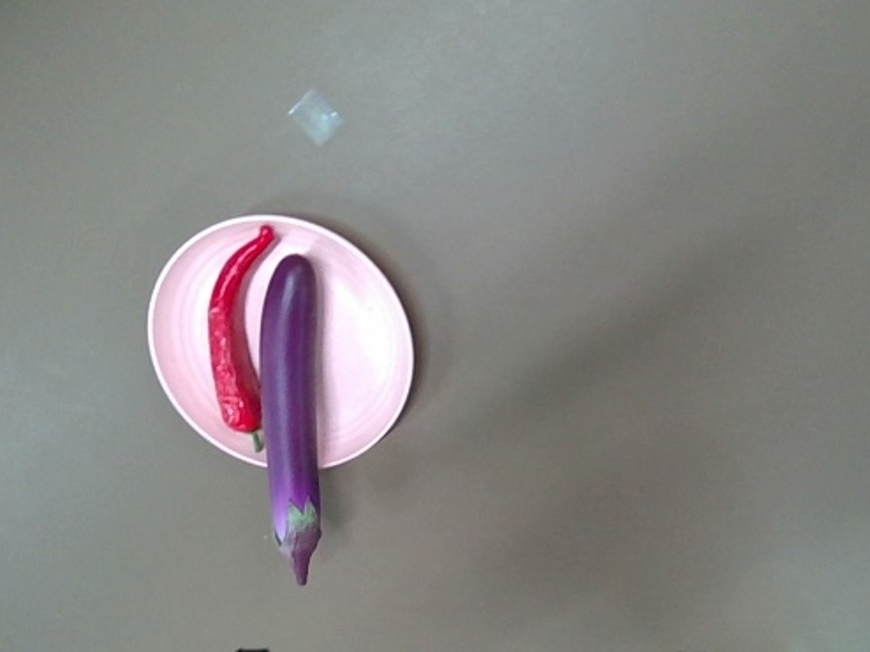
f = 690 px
Q: If this photo were printed across a two-page spread, which page would the eggplant be on, left or right?
Options: right | left
A: left
Q: If something struck the eggplant on its left as seen in the photo, would the eggplant move toward the middle or the edge of the frame?
Options: the edge | the middle
A: the middle
